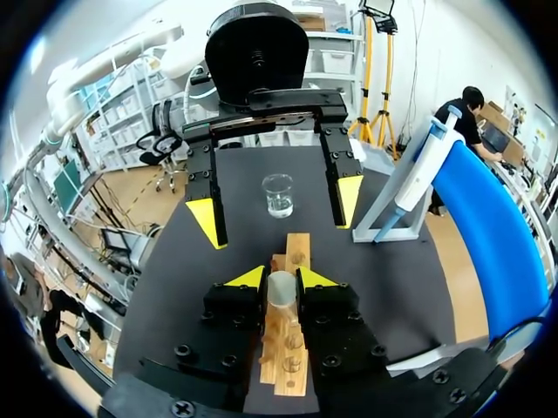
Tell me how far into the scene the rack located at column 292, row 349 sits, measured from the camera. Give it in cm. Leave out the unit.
16.2

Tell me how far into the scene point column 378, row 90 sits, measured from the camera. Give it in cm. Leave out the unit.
165.4

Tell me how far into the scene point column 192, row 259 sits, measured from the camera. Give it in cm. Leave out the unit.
35.6

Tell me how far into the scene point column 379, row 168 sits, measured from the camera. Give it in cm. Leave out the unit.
49.5

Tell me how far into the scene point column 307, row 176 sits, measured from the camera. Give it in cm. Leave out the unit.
53.2

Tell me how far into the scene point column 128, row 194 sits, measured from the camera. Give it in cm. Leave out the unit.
189.6

